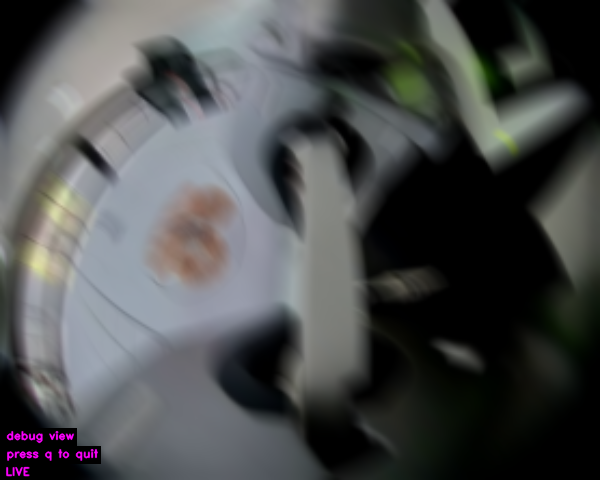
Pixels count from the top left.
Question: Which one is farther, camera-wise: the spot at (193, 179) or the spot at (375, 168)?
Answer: the spot at (193, 179)

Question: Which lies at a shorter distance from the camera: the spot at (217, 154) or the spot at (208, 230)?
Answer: the spot at (208, 230)

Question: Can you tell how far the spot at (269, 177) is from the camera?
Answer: 72 millimetres

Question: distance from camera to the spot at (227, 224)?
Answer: 143 millimetres

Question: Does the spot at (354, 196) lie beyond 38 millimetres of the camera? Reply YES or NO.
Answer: YES

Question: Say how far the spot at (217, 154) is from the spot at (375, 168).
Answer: 252 millimetres

